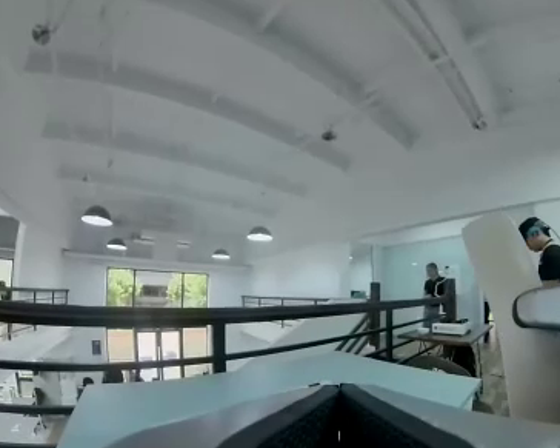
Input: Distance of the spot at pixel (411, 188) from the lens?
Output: 349 cm
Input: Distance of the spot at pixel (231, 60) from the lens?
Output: 274 cm
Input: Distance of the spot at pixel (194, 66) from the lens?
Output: 285 cm
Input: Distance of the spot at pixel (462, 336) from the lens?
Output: 133 cm
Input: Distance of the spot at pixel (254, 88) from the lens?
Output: 317 cm
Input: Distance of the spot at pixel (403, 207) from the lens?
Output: 354 cm
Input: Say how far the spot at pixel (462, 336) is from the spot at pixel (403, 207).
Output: 259 cm
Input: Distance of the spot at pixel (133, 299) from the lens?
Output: 600 cm
